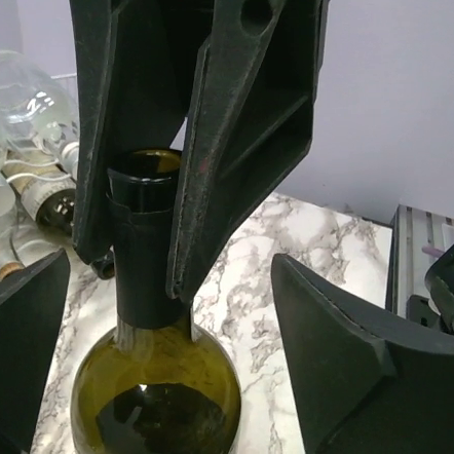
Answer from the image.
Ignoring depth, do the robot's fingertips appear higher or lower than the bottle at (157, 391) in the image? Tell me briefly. In the image, the robot's fingertips appear higher than the bottle at (157, 391).
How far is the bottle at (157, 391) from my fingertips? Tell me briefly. approx 0.046 meters
